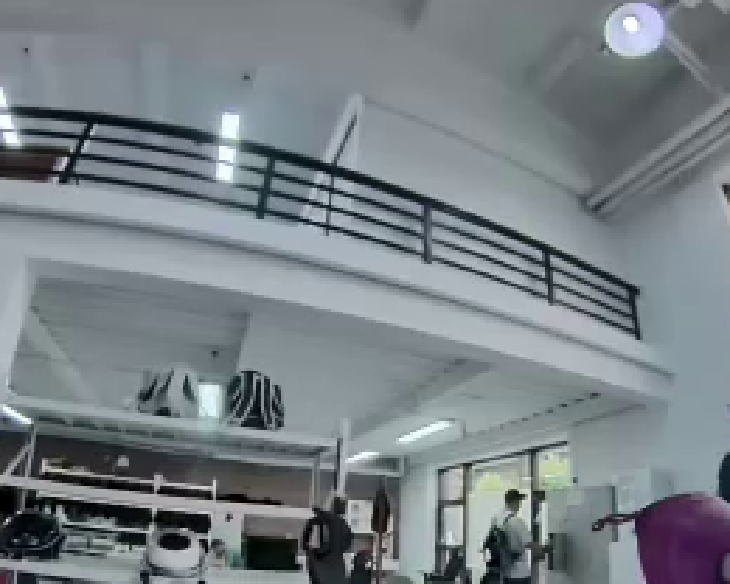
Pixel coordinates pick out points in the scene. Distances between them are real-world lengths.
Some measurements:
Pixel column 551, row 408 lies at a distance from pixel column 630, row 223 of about 7.8 feet.
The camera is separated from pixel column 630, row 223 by 15.4 feet.
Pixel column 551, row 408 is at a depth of 14.6 feet.
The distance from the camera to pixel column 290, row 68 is 13.2 feet.
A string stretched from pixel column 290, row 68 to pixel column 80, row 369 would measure 12.2 feet.
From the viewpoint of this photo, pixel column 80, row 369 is 13.4 feet away.
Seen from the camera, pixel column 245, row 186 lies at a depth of 9.9 feet.
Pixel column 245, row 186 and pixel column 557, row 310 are 8.3 feet apart.
